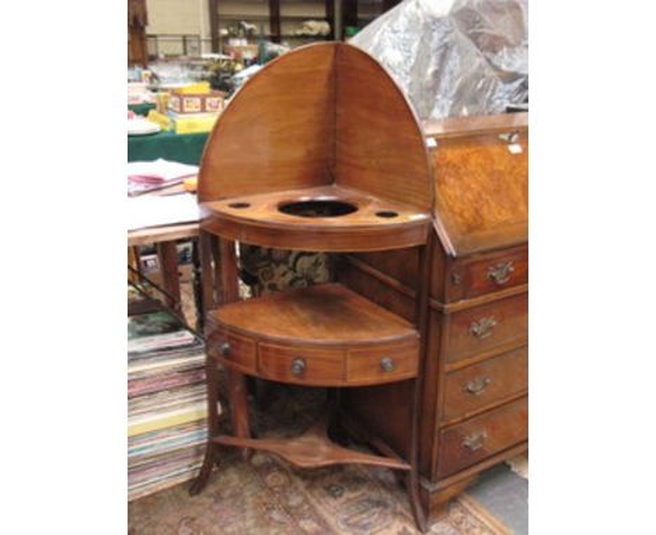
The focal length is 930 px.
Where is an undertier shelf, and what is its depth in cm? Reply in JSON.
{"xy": [314, 339], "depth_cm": 228.9}
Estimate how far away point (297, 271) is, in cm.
292.8
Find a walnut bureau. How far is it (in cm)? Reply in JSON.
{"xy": [461, 310], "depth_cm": 233.9}
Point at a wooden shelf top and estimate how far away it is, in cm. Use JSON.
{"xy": [318, 221], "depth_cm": 219.3}
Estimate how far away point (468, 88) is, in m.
3.043
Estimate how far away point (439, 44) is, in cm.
304.7
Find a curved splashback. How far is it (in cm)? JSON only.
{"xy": [318, 130], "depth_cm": 254.1}
